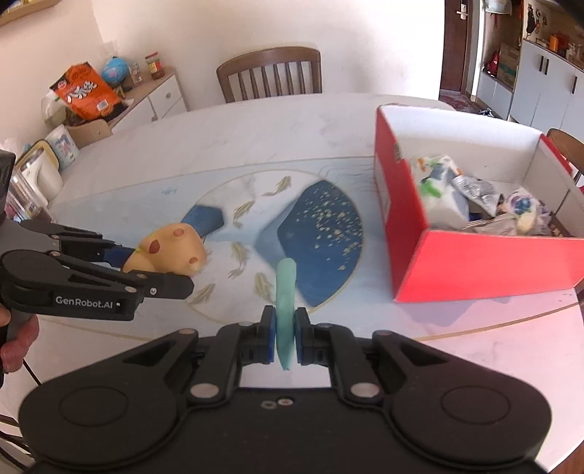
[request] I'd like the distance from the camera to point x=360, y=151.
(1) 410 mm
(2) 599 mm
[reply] (1)
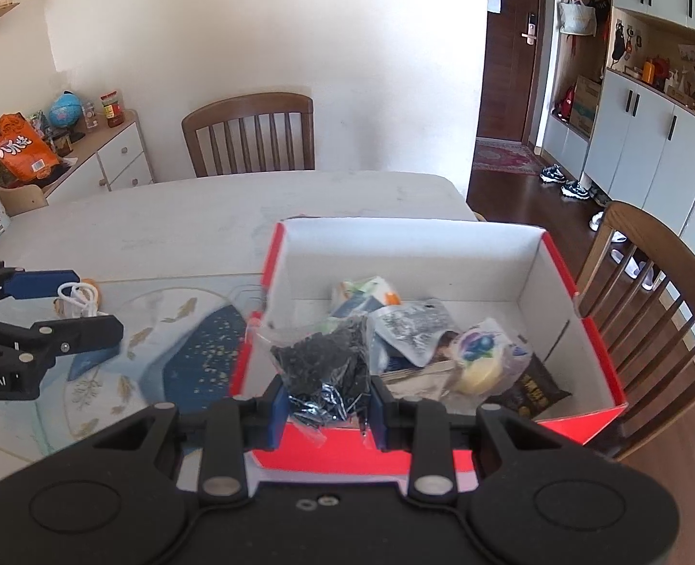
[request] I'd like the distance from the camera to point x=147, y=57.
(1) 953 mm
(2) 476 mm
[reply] (1)
